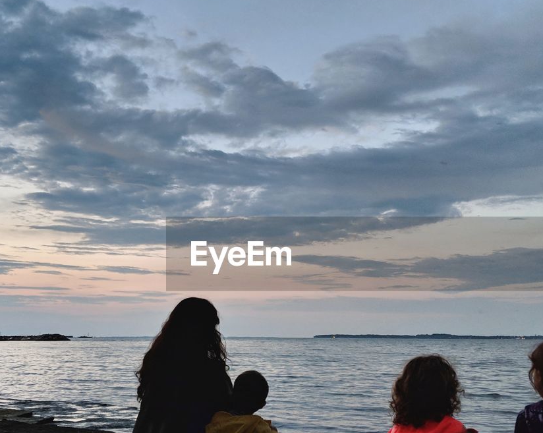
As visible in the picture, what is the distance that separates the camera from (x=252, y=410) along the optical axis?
5.23 metres

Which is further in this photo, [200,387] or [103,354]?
[103,354]

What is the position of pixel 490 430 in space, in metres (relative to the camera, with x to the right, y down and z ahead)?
(5.07, 4.97, 13.33)

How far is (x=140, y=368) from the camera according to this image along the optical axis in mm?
5545

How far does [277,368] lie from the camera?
40.3 meters

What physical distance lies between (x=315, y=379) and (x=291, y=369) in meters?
10.3

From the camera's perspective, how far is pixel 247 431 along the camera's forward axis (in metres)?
5.08

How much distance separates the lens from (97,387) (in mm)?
24415

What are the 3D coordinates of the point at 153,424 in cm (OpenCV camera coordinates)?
(-106, 187, 528)

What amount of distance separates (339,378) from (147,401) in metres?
26.8

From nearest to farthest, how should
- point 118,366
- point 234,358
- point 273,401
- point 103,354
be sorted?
point 273,401 < point 118,366 < point 234,358 < point 103,354

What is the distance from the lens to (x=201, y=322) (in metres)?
5.30

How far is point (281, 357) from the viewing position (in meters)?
63.4

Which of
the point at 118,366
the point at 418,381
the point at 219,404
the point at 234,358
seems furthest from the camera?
the point at 234,358

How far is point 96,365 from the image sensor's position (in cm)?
4400

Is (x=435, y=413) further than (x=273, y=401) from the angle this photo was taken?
No

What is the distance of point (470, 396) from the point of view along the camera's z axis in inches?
853

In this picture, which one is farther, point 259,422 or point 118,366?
point 118,366

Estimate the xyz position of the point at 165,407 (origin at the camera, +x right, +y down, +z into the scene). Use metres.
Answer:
(-0.94, 1.71, 5.23)

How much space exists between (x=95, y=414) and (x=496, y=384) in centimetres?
1935

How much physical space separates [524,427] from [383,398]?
16.9 meters

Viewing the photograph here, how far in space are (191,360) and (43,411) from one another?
12794 millimetres

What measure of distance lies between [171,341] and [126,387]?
2053cm
